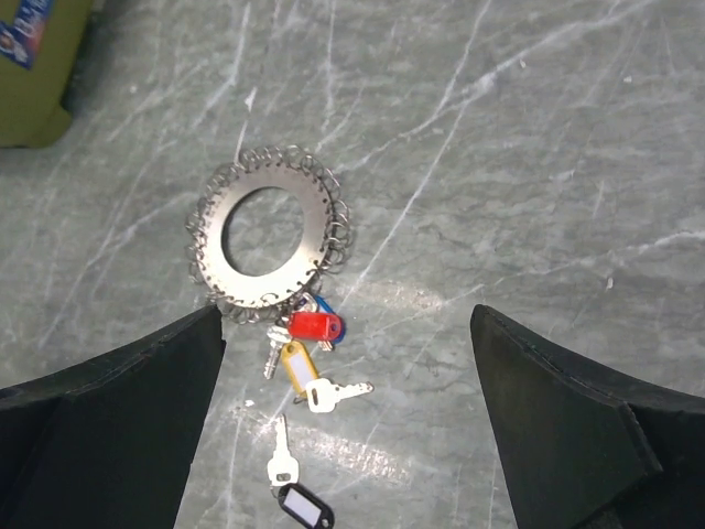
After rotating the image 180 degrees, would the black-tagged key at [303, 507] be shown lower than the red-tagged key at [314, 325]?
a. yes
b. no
b
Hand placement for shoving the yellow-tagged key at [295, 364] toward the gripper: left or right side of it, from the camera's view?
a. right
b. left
b
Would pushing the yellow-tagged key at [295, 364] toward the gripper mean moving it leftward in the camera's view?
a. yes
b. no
b
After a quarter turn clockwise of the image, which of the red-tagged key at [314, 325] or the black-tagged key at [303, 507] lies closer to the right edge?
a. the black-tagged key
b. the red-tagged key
b
